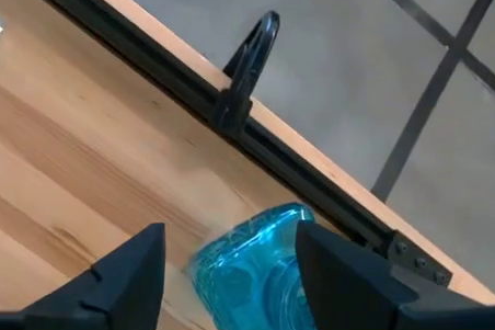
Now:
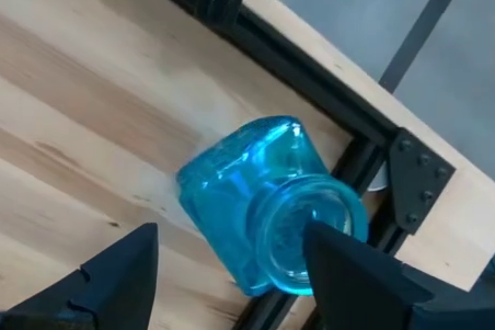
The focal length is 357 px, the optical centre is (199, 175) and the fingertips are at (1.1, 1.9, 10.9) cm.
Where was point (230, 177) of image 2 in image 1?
[247, 256]
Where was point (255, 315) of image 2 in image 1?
out of view
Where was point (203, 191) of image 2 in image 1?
[219, 268]
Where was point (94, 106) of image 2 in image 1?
[112, 197]
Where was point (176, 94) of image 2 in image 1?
[188, 191]
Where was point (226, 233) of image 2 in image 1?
[243, 310]
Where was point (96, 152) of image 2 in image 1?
[108, 240]
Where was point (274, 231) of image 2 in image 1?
[293, 302]
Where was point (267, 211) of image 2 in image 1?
[285, 283]
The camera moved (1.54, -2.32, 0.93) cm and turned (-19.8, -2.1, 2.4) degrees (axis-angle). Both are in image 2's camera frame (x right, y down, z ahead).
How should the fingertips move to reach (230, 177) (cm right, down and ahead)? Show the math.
Same point in image 1: (247, 256)
Lens distortion: small
Without the rotation = (247, 256) rotated by (19.8, 2.1, -2.4) degrees = (260, 129)
Disparity in y = 129 − 177 = -48 px
Pixels from centre = 129 − 175 = -46 px
Depth = (focal length × move down − pixels from centre × move ahead) / disparity = (357 × (-2.32) − (-46) × 0.93) / (-48) = (-828.24 − (-42.78)) / (-48) = -785.46 / (-48) = 16.4 cm
Right of the camera = (x − centre x) × depth / focal length = (230 − 199) × 16.4 / 357 = 1.4 cm
Down from the camera = (y − centre y) × depth / focal length = (177 − 175) × 16.4 / 357 = 0.1 cm
From the fingertips = (right, down, depth) − fingertips = (1.4, 0.1, 16.4) − (1.1, 1.9, 10.9) = (0.3, -1.8, 5.5) cm
Between the fingers? no
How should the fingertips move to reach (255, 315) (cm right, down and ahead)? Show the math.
Same point in image 1: out of view, so can't triangulate
Estimated depth ≈ 27.2 cm
Right of the camera = (x − centre x) × depth / focal length = (255 − 199) × 27.2 / 357 = 4.3 cm
Down from the camera = (y − centre y) × depth / focal length = (315 − 175) × 27.2 / 357 = 10.7 cm
From the fingertips = (right, down, depth) − fingertips = (4.3, 10.7, 27.2) − (1.1, 1.9, 10.9) = (3.2, 8.8, 16.3) cm
Between the fingers? no
